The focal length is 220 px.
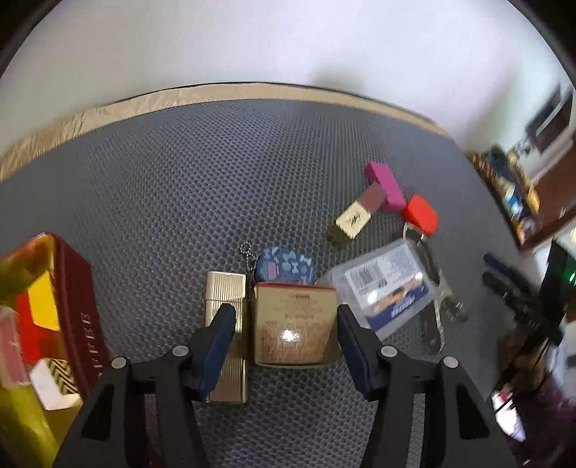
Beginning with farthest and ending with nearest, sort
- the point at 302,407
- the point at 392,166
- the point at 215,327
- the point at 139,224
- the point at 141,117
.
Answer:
the point at 392,166 → the point at 141,117 → the point at 139,224 → the point at 302,407 → the point at 215,327

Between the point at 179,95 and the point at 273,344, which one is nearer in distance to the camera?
the point at 273,344

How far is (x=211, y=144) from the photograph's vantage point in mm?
232

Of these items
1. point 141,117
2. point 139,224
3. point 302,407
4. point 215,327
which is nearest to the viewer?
point 215,327

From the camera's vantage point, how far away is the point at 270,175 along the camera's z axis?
0.232 m

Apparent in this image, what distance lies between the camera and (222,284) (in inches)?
5.38

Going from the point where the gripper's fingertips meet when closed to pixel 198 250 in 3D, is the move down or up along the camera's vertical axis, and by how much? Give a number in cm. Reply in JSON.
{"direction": "up", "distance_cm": 3.2}

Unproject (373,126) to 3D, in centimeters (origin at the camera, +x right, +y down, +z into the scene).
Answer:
(16.6, -22.3, 34.6)

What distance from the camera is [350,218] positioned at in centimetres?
19.9

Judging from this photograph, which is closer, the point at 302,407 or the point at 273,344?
the point at 273,344

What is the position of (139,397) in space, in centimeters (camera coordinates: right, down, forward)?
(-5.3, 5.5, 5.4)

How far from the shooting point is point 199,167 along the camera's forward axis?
21.6 cm

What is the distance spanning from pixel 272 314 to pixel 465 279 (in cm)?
32.6

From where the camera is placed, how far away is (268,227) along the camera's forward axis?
20.7cm

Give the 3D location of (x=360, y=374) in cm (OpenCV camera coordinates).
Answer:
(2.9, 4.8, 7.1)

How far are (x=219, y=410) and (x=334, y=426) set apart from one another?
101 mm

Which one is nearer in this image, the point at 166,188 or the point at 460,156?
the point at 166,188

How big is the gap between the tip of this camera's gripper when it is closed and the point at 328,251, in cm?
9.7

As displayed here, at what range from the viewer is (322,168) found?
258 mm

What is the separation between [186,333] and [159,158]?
0.189 meters

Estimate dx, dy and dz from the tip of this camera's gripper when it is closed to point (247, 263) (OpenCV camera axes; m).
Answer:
(-0.030, -0.021, 0.056)

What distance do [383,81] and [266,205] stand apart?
0.387 metres

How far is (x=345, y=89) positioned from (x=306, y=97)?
0.084 m

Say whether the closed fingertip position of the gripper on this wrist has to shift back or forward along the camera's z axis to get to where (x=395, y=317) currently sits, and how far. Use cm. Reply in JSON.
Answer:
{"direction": "forward", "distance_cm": 2.2}

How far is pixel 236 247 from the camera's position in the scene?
0.191 metres

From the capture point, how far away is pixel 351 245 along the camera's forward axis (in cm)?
22.1

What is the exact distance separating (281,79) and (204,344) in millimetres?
388
